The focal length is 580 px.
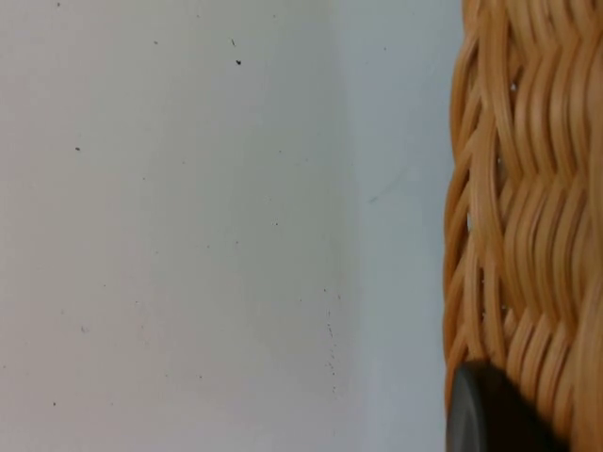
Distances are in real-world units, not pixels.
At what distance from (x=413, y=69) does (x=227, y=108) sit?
0.454 ft

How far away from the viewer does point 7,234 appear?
256 millimetres

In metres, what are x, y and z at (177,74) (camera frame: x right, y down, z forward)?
(-0.065, -0.082, 0.296)

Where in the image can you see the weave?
(524, 217)

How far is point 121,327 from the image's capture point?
0.280 meters

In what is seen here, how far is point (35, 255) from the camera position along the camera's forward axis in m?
0.262

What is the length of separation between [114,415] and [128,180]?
0.113 m

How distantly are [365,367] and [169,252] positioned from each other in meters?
0.141

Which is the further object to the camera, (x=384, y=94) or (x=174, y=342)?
(x=384, y=94)

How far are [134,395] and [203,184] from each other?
110 millimetres

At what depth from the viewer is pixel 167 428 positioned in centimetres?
29.0

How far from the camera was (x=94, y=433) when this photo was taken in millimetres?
273

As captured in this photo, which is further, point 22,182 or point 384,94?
point 384,94

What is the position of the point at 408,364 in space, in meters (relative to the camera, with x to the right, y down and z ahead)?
(0.066, 0.082, 0.370)

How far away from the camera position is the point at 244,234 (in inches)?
12.26

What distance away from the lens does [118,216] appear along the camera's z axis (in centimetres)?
28.0

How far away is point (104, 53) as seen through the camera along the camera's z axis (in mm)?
279
